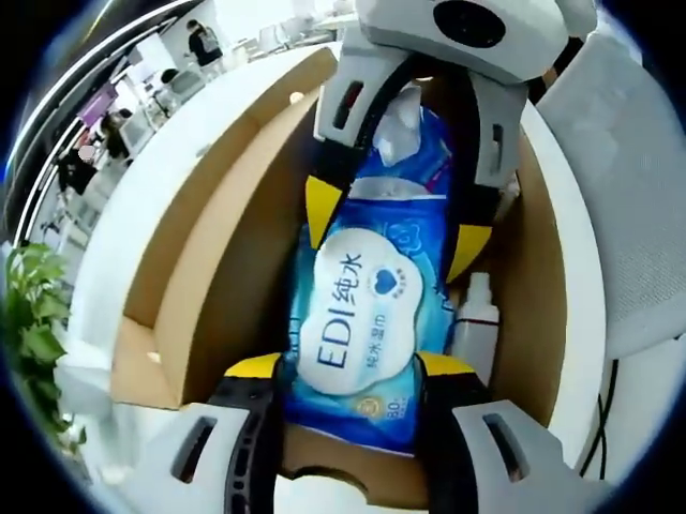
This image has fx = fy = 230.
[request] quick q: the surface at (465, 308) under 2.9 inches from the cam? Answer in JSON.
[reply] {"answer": false}
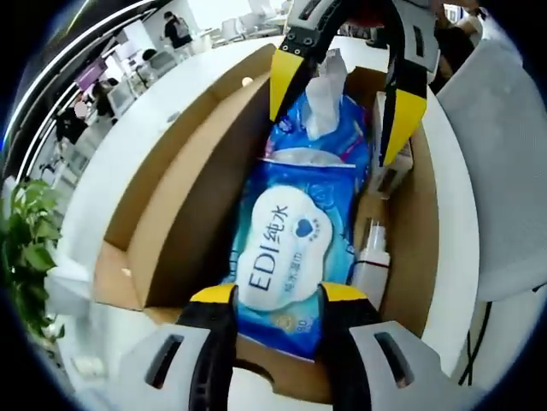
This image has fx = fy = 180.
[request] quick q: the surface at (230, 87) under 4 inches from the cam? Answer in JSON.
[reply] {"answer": false}
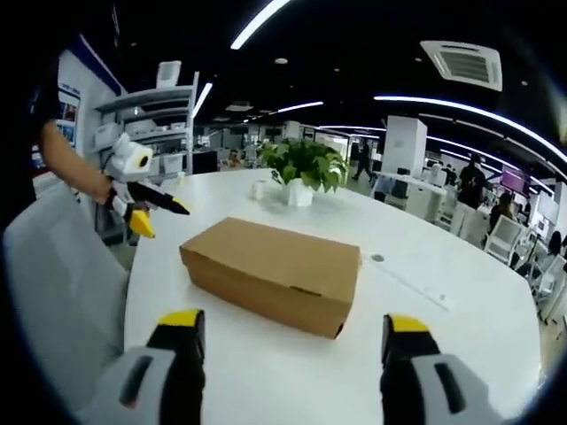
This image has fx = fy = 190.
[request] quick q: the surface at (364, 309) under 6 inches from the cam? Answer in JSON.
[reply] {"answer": false}
